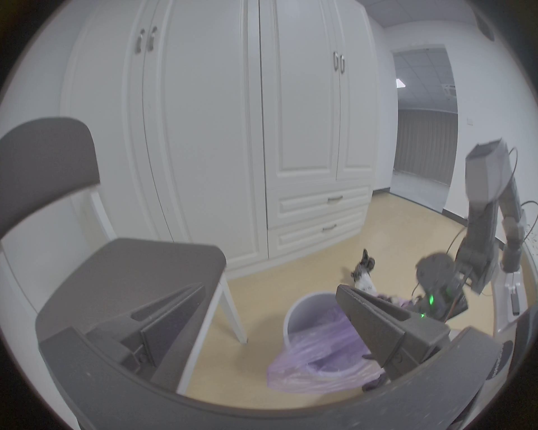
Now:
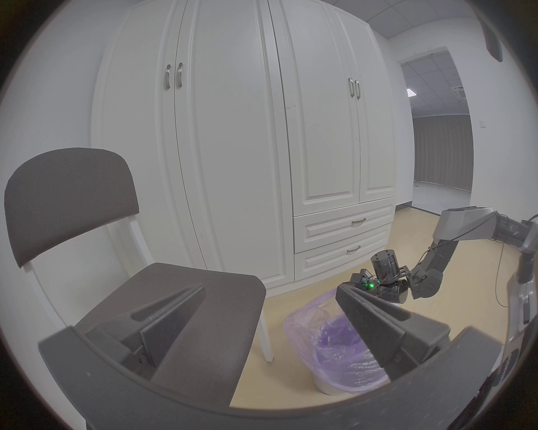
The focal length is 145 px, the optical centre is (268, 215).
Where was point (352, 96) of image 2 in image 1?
[336, 69]
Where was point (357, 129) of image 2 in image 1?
[338, 104]
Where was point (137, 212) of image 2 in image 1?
[97, 182]
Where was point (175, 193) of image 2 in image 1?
[139, 162]
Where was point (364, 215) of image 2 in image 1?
[340, 192]
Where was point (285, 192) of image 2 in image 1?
[257, 162]
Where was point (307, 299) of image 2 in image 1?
[281, 277]
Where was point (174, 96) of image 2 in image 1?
[144, 60]
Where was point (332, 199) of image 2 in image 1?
[308, 173]
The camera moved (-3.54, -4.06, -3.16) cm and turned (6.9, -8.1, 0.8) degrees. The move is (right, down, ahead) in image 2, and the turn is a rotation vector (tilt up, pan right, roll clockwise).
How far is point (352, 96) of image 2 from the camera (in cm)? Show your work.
In image 1: (336, 69)
Lens distortion: too large to triangulate
Depth ≈ 51.8 cm
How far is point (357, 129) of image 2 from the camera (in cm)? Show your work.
In image 1: (338, 104)
Lens distortion: too large to triangulate
Depth ≈ 57.9 cm
